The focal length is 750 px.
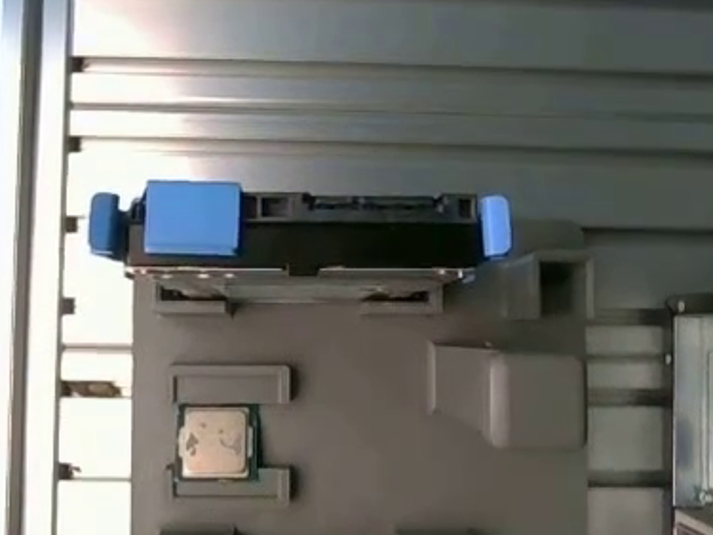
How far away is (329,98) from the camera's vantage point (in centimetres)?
37.5

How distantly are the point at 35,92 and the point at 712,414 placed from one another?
0.362 metres

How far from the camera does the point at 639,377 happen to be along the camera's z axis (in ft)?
1.238

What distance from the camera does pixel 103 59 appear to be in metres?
0.369

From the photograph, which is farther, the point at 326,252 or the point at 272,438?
the point at 272,438

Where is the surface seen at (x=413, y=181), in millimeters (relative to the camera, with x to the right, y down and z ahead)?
(28, -42, 375)

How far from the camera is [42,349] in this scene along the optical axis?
1.160 feet

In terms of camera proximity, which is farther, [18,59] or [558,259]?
[18,59]

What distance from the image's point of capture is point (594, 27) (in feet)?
1.276

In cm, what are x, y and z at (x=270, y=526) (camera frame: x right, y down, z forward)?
(-4.0, 12.2, 34.9)

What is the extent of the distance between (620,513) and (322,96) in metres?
0.251

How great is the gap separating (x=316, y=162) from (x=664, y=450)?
0.728 ft

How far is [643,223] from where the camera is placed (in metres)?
0.383

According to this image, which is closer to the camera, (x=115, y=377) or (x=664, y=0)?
(x=115, y=377)

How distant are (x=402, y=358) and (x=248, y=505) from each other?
0.325 feet

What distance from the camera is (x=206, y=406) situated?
34.7cm

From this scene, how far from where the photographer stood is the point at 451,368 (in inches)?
12.35

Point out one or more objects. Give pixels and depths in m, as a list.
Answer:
- fixture [350, 440]: 0.355 m
